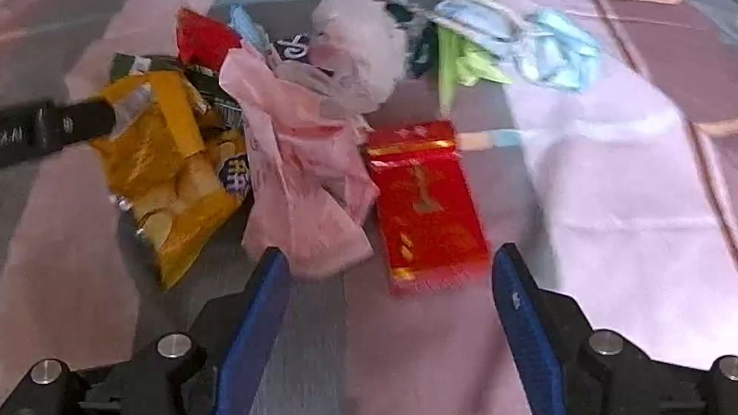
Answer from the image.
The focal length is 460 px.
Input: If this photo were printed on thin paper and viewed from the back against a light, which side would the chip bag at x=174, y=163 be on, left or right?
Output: right
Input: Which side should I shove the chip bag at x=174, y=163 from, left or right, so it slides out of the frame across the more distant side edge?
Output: left
